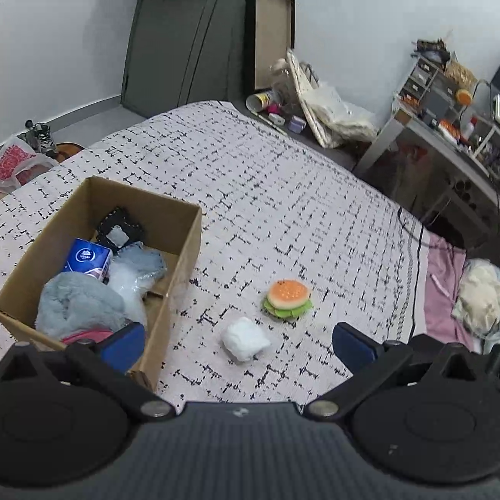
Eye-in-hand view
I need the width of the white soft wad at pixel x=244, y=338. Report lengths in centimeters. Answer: approx. 4.4 centimeters
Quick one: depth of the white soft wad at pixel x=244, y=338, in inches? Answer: approx. 11.4 inches
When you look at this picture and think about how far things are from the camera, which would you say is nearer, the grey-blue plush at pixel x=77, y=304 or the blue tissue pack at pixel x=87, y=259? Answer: the grey-blue plush
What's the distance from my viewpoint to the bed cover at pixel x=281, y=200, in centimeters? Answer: approx. 51.7 centimeters
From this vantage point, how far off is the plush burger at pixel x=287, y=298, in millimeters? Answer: approx. 339 millimeters
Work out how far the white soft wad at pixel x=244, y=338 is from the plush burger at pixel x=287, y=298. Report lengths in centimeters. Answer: approx. 8.0 centimeters
